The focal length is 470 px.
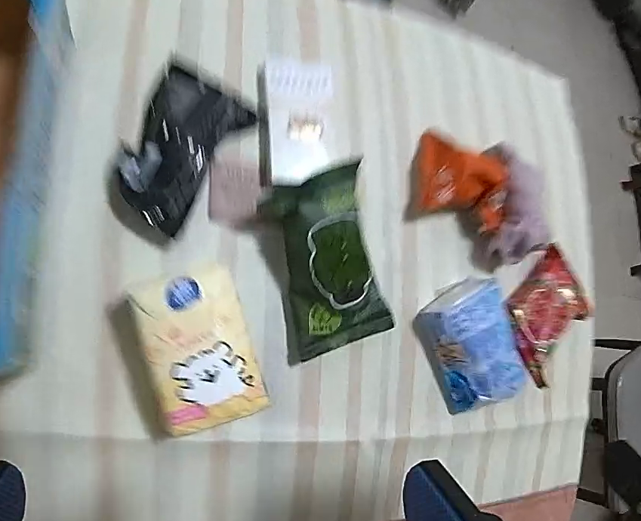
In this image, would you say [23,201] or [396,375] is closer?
[23,201]

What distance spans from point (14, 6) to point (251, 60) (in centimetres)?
18.1

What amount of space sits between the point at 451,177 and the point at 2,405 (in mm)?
368

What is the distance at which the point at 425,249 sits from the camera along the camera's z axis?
369 mm

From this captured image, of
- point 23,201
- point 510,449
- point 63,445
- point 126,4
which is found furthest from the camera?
point 510,449

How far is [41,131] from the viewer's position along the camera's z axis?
0.22 metres

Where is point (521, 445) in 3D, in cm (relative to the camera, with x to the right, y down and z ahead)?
(20.0, 16.2, 38.7)

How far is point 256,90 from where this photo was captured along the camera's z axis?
1.102 feet

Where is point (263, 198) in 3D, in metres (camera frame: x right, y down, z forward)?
(-0.036, -0.041, 0.303)

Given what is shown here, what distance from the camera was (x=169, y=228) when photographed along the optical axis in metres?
0.28

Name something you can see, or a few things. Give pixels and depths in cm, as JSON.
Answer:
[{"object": "black pouch", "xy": [175, 155], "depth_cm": 28.3}, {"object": "white carton", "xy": [296, 109], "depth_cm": 34.5}, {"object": "green wipes packet", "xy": [330, 260], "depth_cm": 29.2}, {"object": "yellow tissue pack", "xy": [198, 347], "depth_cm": 25.0}]

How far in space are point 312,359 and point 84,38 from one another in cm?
29.6

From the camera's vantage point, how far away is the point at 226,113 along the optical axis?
308 millimetres

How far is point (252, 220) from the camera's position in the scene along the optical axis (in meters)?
0.32

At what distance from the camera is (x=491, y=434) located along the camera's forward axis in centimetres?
37.3

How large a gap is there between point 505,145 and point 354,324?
250mm

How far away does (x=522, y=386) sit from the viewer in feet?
1.29
